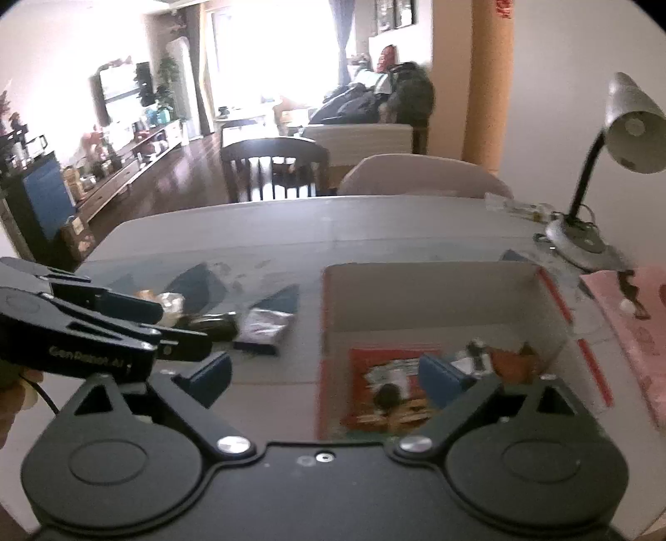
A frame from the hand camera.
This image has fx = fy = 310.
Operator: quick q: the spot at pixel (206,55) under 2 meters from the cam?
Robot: No.
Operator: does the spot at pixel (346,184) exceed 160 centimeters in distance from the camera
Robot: No.
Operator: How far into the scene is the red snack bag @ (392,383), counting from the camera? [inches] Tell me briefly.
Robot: From where the picture was taken, the red snack bag @ (392,383) is about 11.6 inches away.
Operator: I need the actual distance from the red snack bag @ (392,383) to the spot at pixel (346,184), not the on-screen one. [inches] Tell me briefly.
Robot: Between the red snack bag @ (392,383) and the spot at pixel (346,184), the distance is 28.1 inches.
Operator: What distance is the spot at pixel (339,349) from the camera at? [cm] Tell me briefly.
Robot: In camera coordinates, the spot at pixel (339,349) has a depth of 38.3 centimeters.
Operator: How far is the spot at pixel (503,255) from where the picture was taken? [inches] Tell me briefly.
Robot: The estimated depth of the spot at pixel (503,255) from the camera is 20.3 inches.
